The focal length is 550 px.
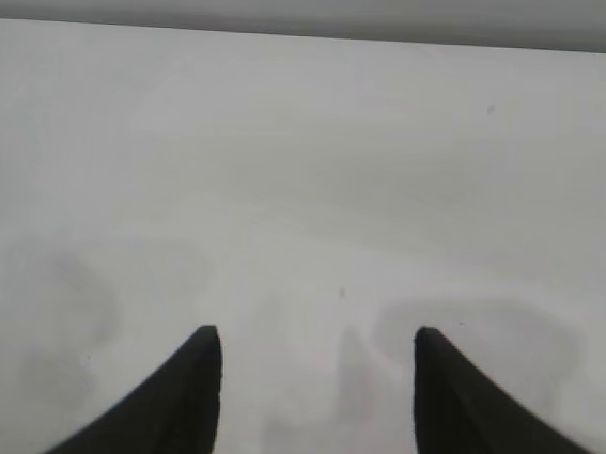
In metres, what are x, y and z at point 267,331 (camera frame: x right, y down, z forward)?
(-0.017, 0.050, 0.264)

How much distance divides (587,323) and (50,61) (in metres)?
0.35

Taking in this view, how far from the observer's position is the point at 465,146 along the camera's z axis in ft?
0.88

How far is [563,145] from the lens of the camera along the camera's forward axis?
10.04 inches

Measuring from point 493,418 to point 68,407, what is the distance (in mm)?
253

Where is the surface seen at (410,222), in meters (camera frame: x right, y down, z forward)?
(0.052, -0.002, 0.262)

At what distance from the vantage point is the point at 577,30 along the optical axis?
291mm

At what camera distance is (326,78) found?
30.4 centimetres

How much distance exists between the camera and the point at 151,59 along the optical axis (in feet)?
1.13

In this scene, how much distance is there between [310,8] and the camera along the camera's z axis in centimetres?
33.7

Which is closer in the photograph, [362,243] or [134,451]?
[134,451]

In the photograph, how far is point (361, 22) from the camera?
0.34 m

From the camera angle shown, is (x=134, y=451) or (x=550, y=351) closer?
(x=134, y=451)

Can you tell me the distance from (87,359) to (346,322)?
136 millimetres

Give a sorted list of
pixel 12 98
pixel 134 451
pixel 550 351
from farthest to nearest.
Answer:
1. pixel 12 98
2. pixel 550 351
3. pixel 134 451

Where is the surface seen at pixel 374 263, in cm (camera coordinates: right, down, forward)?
(3.4, 1.7, 26.0)

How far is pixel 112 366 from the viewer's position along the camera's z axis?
0.28 metres

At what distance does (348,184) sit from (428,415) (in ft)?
0.59

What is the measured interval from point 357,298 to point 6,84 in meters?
0.28

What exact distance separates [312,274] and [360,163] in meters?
0.06

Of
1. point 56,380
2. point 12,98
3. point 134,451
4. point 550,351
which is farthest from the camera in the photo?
point 12,98

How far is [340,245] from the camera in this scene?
268 mm

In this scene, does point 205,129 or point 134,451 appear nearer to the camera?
point 134,451
